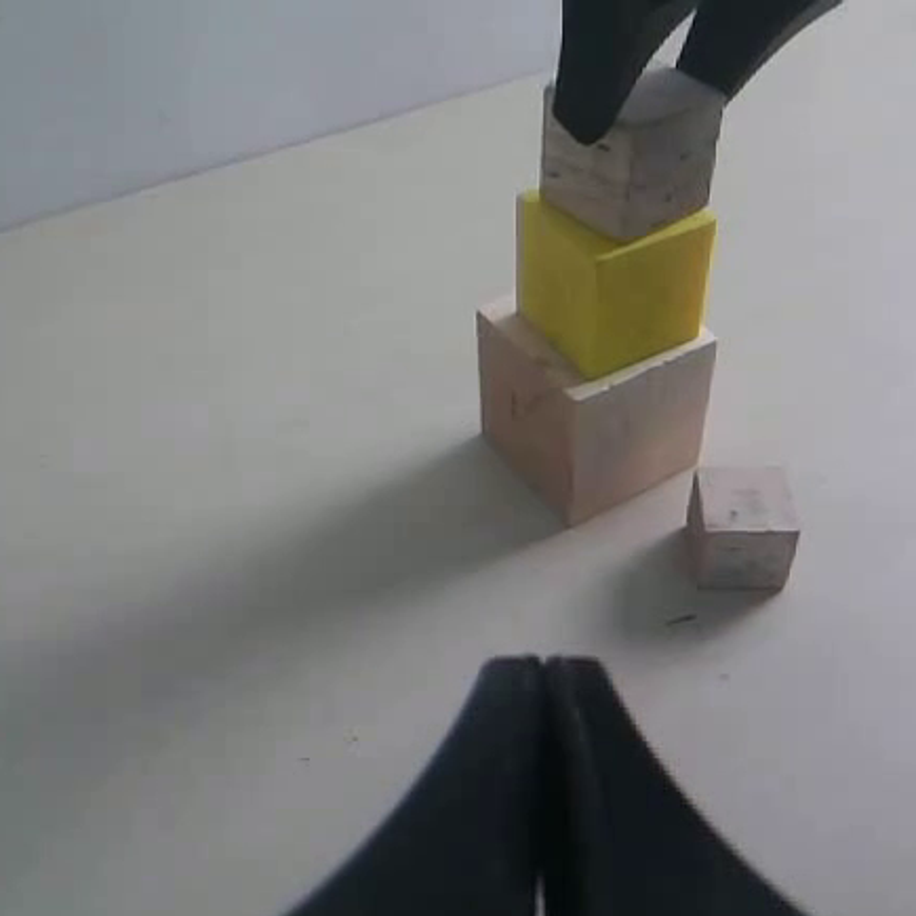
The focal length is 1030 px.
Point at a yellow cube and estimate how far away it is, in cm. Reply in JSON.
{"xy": [613, 304], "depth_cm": 41.9}
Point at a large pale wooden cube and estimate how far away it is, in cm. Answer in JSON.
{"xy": [594, 443], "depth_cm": 45.7}
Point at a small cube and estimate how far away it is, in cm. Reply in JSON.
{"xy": [740, 521], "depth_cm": 44.0}
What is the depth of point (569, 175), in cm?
40.4
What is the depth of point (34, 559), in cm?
47.2
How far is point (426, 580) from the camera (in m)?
0.464
